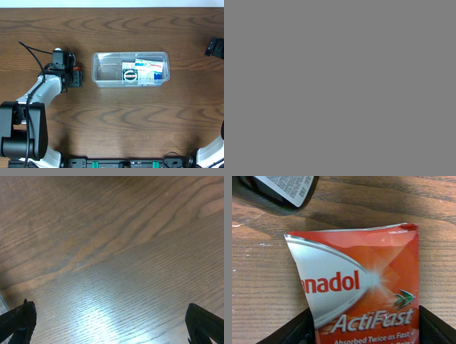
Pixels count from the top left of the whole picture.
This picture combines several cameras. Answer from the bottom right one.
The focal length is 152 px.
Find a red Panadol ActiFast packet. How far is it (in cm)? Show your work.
Pixel: (361, 278)
Opposite edges: (302, 285), (418, 283)
Span in pixels = √((418 - 302)² + (285 - 283)²) = 116 px
True span ≈ 5.9 cm
Depth = focal length × true span / span in pixels = 152 × 5.9 / 116 = 7.7 cm
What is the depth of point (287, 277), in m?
0.110
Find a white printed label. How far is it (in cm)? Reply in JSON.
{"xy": [282, 187], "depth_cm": 7.1}
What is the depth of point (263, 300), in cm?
11.0
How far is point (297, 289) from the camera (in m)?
0.111
